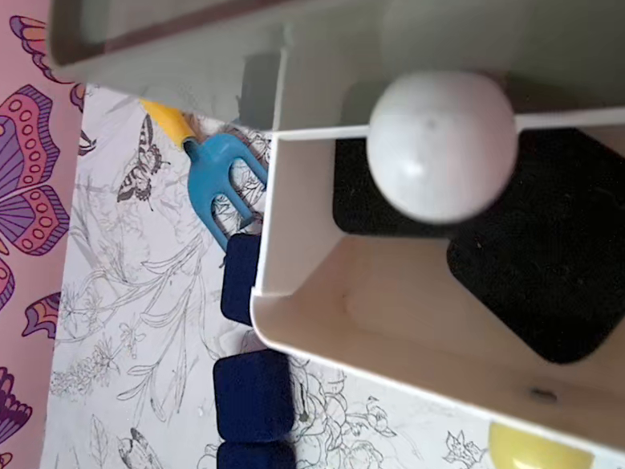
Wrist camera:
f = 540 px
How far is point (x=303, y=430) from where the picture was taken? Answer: About 36.2 centimeters from the camera.
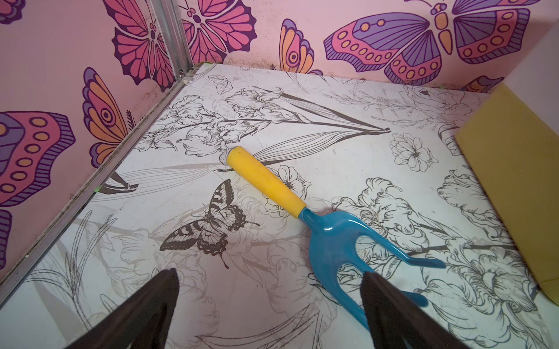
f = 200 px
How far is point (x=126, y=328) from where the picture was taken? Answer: About 6.1 centimeters from the camera.
